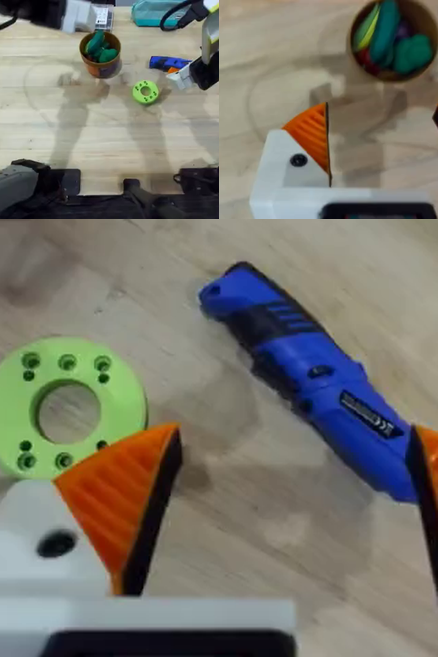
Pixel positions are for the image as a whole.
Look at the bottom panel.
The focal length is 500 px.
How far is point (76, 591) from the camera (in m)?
0.105
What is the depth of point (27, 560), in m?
0.112
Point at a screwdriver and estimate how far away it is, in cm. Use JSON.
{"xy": [312, 385], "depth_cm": 30.8}
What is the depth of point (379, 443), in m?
0.313
